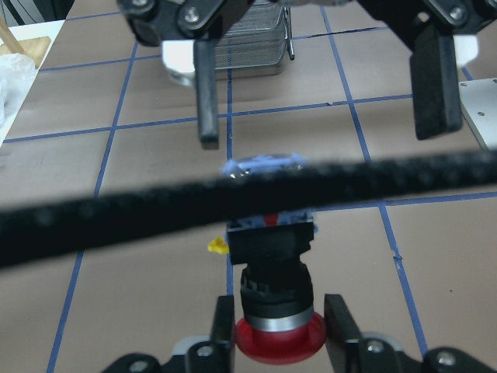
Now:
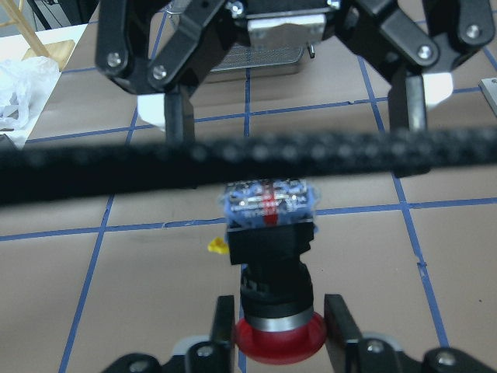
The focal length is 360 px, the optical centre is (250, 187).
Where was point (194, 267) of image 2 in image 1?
[181, 265]
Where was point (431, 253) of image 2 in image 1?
[406, 247]
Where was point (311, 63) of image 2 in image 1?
[291, 65]
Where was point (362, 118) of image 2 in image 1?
[340, 119]
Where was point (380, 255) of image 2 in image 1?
[359, 250]
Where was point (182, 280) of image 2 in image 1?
[169, 278]
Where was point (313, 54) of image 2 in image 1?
[293, 56]
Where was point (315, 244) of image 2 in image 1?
hidden
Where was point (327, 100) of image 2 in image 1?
[307, 101]
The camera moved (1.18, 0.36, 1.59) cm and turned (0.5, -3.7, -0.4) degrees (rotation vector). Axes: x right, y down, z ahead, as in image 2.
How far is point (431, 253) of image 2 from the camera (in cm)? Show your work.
Same point in image 1: (406, 247)
Lens distortion: small
Corrected for the turn = (406, 247) rotated by (-0.5, 3.7, 0.4) degrees = (434, 253)
Shift in x = 434 − 431 = 3 px, too small to triangulate
Depth by eye ≈ 48.5 cm
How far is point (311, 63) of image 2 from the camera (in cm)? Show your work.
Same point in image 1: (291, 65)
Lens distortion: small
Corrected for the turn = (291, 65) rotated by (-0.5, 3.7, 0.4) degrees = (315, 68)
Shift in y = 68 − 63 = 5 px, too small to triangulate
Depth by eye ≈ 76.9 cm
